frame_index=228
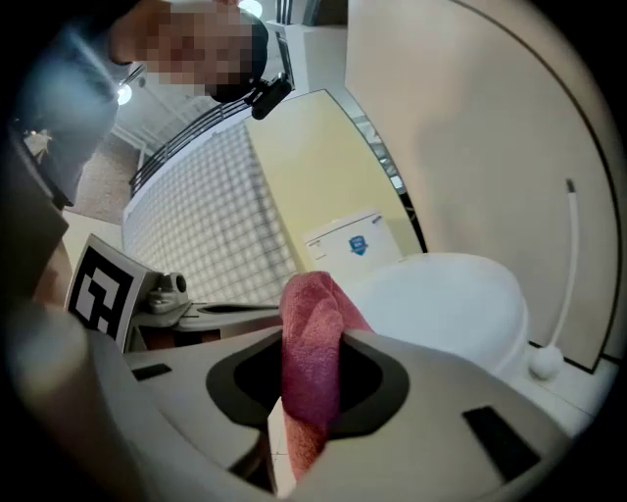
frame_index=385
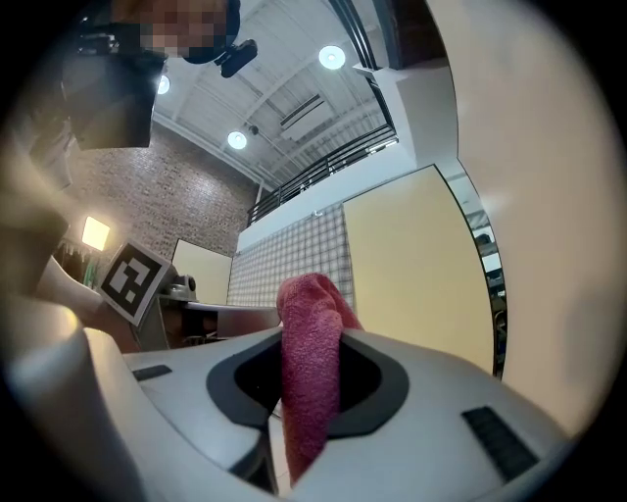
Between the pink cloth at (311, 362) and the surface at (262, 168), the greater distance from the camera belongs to the surface at (262, 168).
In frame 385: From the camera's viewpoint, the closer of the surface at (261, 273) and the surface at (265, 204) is the surface at (261, 273).
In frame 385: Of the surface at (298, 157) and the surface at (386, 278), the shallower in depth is the surface at (386, 278).
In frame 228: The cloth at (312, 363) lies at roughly 77 mm from the camera.
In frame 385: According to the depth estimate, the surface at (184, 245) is 1693 mm from the camera.
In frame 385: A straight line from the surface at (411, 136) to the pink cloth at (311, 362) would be 1882 mm long.
